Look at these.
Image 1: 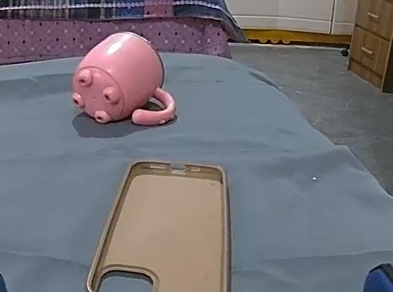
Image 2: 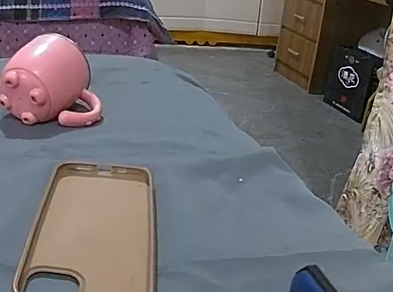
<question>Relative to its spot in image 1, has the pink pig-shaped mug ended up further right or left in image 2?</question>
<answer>left</answer>
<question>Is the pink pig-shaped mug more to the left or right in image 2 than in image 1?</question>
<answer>left</answer>
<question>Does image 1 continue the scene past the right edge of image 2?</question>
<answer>no</answer>
